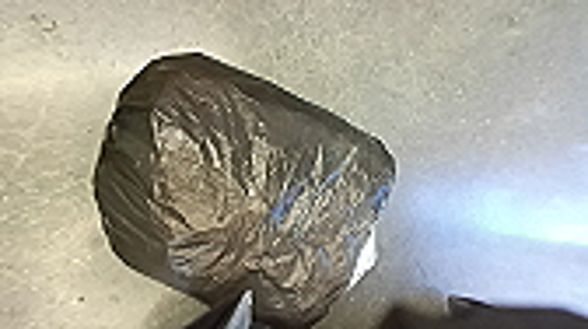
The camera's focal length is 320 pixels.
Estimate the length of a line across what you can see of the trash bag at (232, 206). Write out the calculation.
Real size: about 25.7 cm
Endpoints: (190, 296), (286, 93)
Size in pixels = sqrt((286 - 190)^2 + (296 - 93)^2) = 225 px
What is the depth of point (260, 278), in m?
0.35
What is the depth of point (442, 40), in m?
0.74
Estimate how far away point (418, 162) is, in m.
0.70
